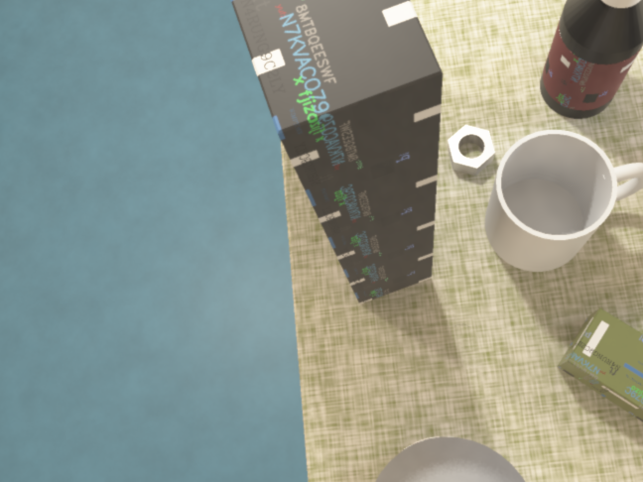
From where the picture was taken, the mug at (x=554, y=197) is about 509 mm away.
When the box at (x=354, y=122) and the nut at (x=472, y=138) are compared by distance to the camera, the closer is the box.
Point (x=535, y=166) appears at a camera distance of 491 mm.
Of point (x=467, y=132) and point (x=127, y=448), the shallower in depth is point (x=467, y=132).
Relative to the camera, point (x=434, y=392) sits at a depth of 487 mm.
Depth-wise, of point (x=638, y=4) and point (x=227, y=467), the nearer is point (x=638, y=4).
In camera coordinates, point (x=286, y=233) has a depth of 1284 mm.
